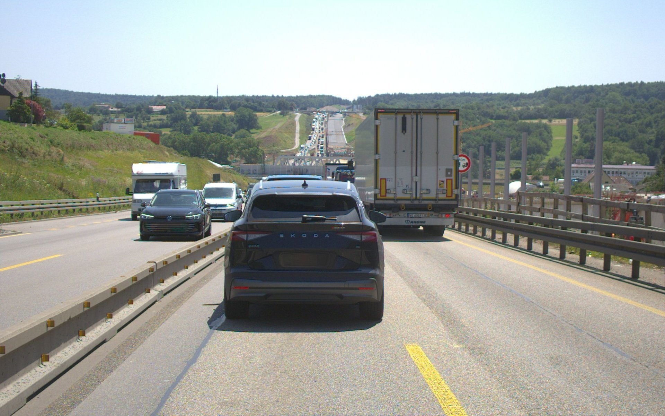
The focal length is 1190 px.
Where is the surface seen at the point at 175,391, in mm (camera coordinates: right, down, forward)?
(-1169, 1414, 8984)

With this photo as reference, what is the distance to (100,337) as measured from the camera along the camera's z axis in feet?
35.3

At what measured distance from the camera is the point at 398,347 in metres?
11.4

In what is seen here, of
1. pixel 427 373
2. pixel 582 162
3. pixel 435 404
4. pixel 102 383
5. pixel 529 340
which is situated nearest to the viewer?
pixel 435 404

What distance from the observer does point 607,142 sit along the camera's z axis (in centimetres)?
4179

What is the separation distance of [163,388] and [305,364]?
1.59m

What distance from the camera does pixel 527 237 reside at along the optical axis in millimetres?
32689

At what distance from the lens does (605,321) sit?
13943 mm

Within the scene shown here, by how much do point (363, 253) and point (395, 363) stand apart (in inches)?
86.9

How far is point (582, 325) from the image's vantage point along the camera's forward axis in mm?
13525

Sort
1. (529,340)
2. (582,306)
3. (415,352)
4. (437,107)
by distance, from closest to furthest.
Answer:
(415,352), (529,340), (582,306), (437,107)

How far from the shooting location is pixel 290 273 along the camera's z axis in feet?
41.0

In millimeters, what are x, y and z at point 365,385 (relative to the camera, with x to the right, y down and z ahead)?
(275, 1404, 9260)

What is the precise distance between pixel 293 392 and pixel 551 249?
22.5 m

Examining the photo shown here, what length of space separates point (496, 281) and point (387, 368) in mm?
9779

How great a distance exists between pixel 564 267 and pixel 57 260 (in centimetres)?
1019

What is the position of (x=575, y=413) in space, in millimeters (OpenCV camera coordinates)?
(1690, 1436, 8189)

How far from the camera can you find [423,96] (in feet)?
118

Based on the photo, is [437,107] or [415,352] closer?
[415,352]

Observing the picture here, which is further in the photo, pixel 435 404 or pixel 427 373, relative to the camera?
pixel 427 373

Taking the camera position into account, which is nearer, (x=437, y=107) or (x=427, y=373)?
(x=427, y=373)

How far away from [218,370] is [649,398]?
3450mm

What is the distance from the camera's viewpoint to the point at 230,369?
32.8 ft
